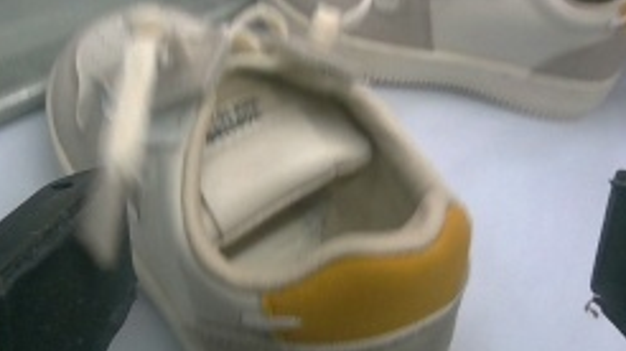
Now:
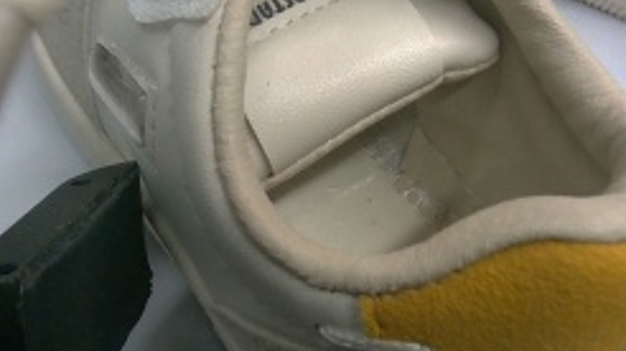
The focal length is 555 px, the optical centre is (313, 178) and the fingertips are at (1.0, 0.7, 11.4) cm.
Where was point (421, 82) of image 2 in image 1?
[319, 174]
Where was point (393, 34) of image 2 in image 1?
[299, 145]
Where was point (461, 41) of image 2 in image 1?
[344, 148]
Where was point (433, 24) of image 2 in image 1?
[325, 138]
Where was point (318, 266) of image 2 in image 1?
[238, 278]
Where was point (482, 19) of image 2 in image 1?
[360, 132]
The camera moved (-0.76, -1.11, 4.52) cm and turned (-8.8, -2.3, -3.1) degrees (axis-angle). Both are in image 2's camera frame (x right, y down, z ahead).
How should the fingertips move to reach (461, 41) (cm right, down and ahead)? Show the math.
In image 1: (344, 148)
Lens distortion: small
With the camera's turn undone = (344, 148) rotated by (8.8, 2.3, 3.1) degrees = (371, 63)
Shift in x = 371 - 461 = -90 px
Pixels from centre = 371 - 313 = 58 px
Depth = (focal length * move right - pixels from centre * move ahead) / shift = (555 * (-0.76) - 58 * 4.52) / (-90) = (-421.8 - 262.16) / (-90) = -683.96 / (-90) = 7.6 cm
Right of the camera = (x - centre x) * depth / focal length = (461 - 313) * 7.6 / 555 = 2.0 cm
Down from the camera = (y - centre y) * depth / focal length = (41 - 178) * 7.6 / 555 = -1.9 cm
Offset = (right, down, depth) - fingertips = (2.0, -1.9, 7.6) - (1.0, 0.7, 11.4) = (1.0, -2.6, -3.8) cm
Between the fingers? no
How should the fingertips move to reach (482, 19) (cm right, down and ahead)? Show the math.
In image 1: (360, 132)
Lens distortion: small
With the camera's turn undone = (360, 132) rotated by (8.8, 2.3, 3.1) degrees = (389, 47)
Shift in x = 389 - 482 = -93 px
Pixels from centre = 389 - 313 = 76 px
Depth = (focal length * move right - pixels from centre * move ahead) / shift = (555 * (-0.76) - 76 * 4.52) / (-93) = (-421.8 - 343.52) / (-93) = -765.32 / (-93) = 8.2 cm
Right of the camera = (x - centre x) * depth / focal length = (482 - 313) * 8.2 / 555 = 2.5 cm
Down from the camera = (y - centre y) * depth / focal length = (19 - 178) * 8.2 / 555 = -2.3 cm
Offset = (right, down, depth) - fingertips = (2.5, -2.3, 8.2) - (1.0, 0.7, 11.4) = (1.5, -3.0, -3.2) cm
Between the fingers? no
